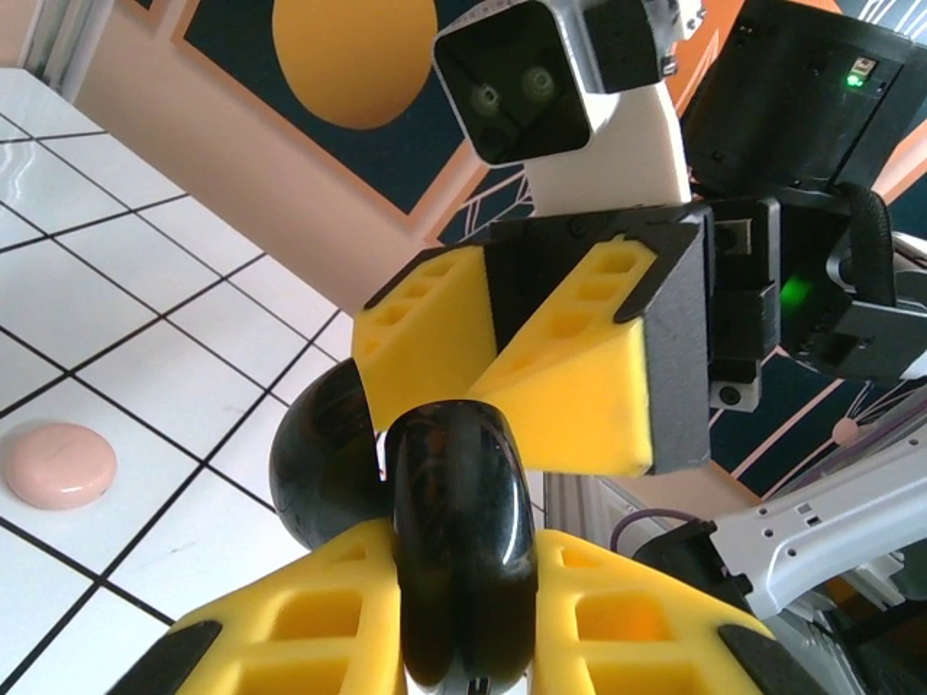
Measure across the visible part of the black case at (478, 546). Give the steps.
Actual size: about 1.8 cm
Edge pixels: (394, 548), (534, 546)
Size in pixels = sqrt((534 - 394)^2 + (548 - 546)^2) = 140 px
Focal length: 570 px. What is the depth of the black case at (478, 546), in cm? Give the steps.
Depth = focal length * actual size / size in pixels = 570 * 1.8 / 140 = 7.3 cm
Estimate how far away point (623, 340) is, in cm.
11.0
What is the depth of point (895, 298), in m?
0.227
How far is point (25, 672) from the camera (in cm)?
24.3
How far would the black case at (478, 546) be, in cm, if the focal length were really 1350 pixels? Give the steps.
Depth = focal length * actual size / size in pixels = 1350 * 1.8 / 140 = 17.4 cm
